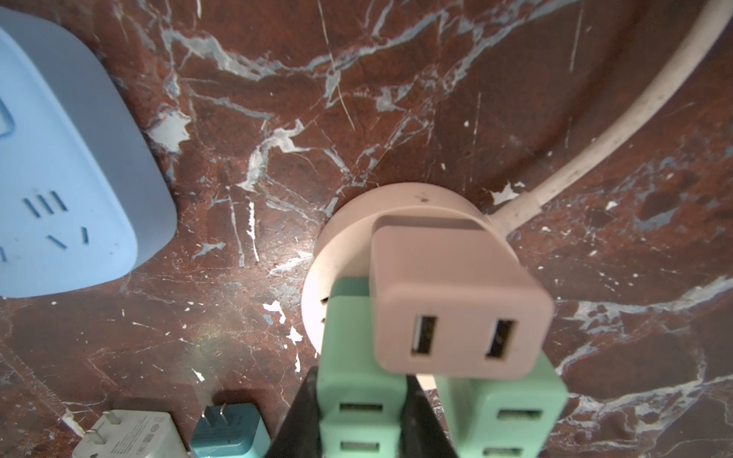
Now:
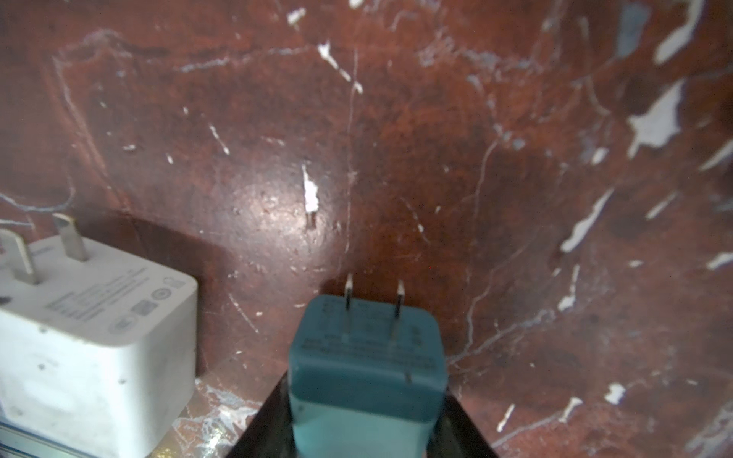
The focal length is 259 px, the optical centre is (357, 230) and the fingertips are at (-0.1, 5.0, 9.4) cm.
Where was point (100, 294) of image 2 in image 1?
[129, 438]
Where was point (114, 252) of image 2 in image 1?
[130, 413]
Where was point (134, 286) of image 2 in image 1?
[142, 428]
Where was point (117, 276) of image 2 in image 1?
[134, 426]
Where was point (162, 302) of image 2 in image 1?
[155, 432]
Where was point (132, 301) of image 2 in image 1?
[143, 437]
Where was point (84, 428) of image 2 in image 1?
out of view
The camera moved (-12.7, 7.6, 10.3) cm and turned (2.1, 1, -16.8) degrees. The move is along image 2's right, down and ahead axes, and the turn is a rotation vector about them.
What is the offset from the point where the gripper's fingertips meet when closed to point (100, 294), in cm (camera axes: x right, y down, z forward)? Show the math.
Match in image 1: (129, 438)
Lens distortion: small, but non-square pixels can throw off triangulation
Depth ~ 7.6 cm
Right of the camera = (x - centre x) * depth / focal length = (100 - 357) * 7.6 / 259 = -7.5 cm
Down from the camera = (y - centre y) * depth / focal length = (294 - 230) * 7.6 / 259 = 1.9 cm
From the fingertips = (right, down, depth) - fingertips = (-7.5, 1.9, 7.6) - (-0.1, 5.0, 9.4) = (-7.4, -3.1, -1.8) cm
If I closed now, would that point be between the fingertips? no
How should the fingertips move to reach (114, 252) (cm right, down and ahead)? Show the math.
Match in image 1: (130, 413)
Lens distortion: small, but non-square pixels can throw off triangulation
Depth ~ 9.1 cm
Right of the camera = (x - centre x) * depth / focal length = (114 - 357) * 9.1 / 259 = -8.5 cm
Down from the camera = (y - centre y) * depth / focal length = (252 - 230) * 9.1 / 259 = 0.8 cm
From the fingertips = (right, down, depth) - fingertips = (-8.5, 0.8, 9.1) - (-0.1, 5.0, 9.4) = (-8.4, -4.2, -0.3) cm
If I closed now, would that point be between the fingertips? no
